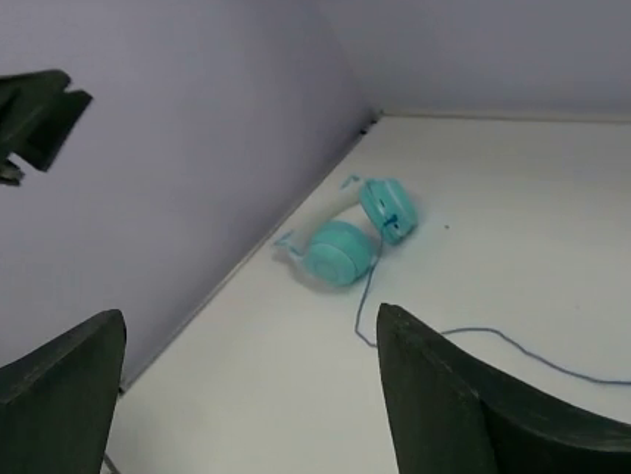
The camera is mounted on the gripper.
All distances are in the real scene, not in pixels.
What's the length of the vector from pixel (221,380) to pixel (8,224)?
Straight line: 0.350 m.
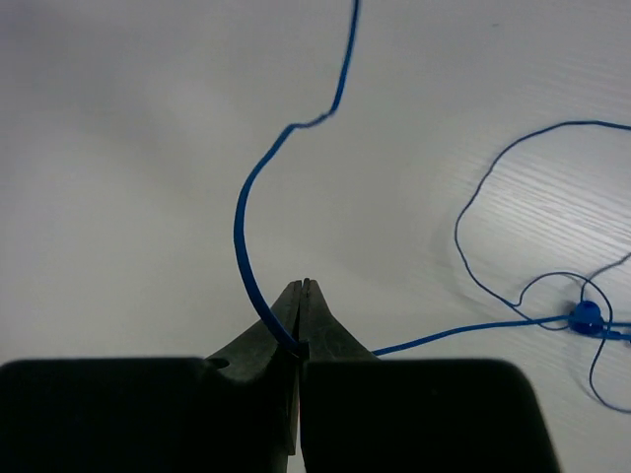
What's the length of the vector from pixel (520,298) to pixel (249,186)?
Straight line: 0.187 m.
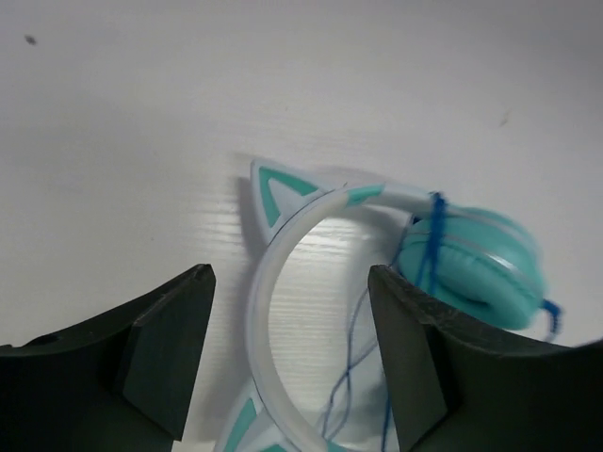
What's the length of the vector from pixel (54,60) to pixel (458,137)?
Straight line: 0.277 m.
